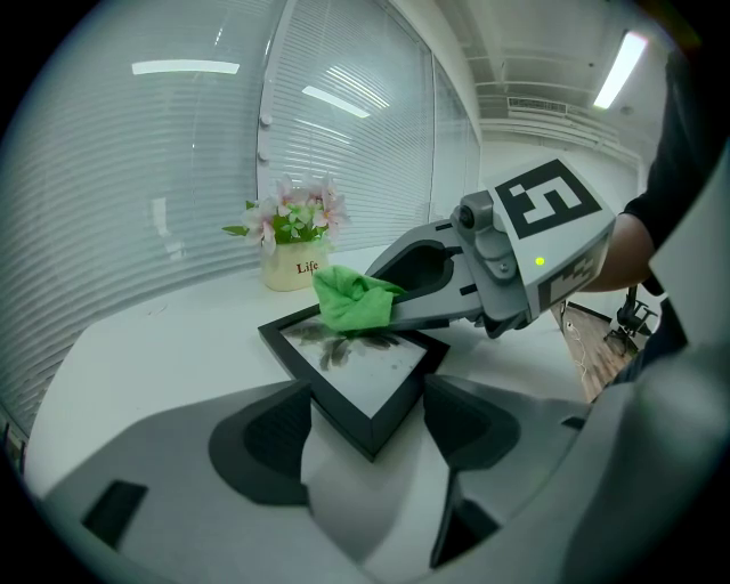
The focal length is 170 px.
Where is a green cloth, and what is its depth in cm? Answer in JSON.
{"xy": [356, 301], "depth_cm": 13.7}
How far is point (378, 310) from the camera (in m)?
0.126
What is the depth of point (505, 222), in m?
0.081
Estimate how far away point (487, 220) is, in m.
0.098
